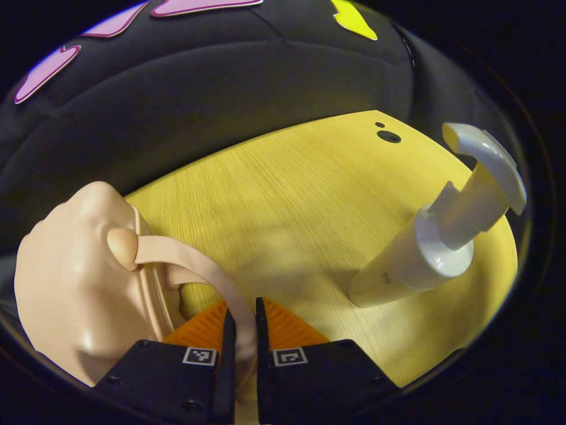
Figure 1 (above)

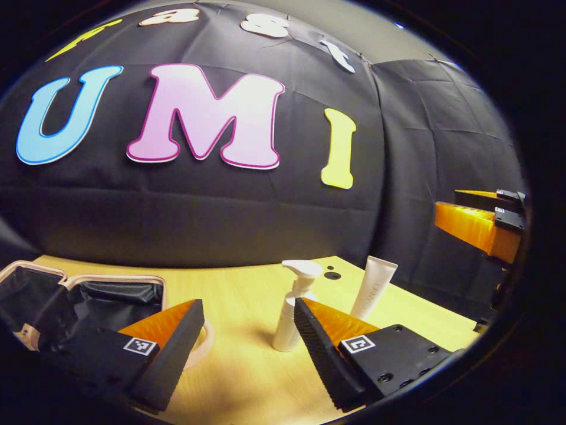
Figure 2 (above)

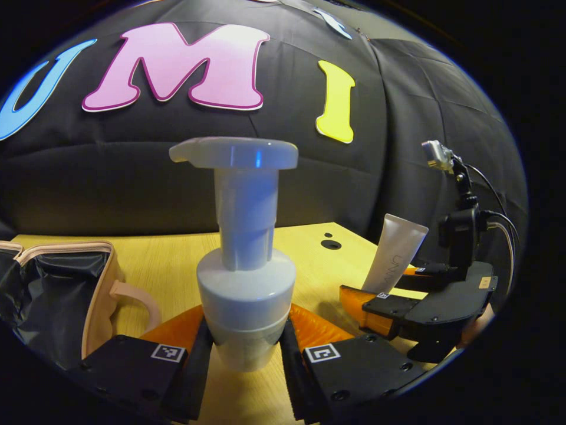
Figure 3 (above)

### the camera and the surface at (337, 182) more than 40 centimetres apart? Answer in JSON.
{"estimate": true}

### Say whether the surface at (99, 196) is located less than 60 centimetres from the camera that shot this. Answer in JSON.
{"estimate": true}

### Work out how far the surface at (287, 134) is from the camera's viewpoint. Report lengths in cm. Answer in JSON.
{"estimate_cm": 40.8}

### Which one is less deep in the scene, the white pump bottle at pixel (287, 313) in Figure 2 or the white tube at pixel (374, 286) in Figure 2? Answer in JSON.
{"estimate": "white pump bottle"}

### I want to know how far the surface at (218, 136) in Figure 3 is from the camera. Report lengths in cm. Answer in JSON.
{"estimate_cm": 33.4}

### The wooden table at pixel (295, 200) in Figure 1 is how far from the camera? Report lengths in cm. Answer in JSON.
{"estimate_cm": 24.2}

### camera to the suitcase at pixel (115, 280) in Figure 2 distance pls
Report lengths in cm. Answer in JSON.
{"estimate_cm": 24.7}

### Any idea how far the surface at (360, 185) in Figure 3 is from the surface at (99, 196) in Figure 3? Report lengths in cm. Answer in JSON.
{"estimate_cm": 73.6}

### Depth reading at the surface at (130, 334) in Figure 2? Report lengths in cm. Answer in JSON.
{"estimate_cm": 5.6}

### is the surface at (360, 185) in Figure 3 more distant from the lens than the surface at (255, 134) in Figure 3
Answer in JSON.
{"estimate": true}

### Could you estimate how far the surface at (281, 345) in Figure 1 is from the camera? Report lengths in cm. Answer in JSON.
{"estimate_cm": 7.3}

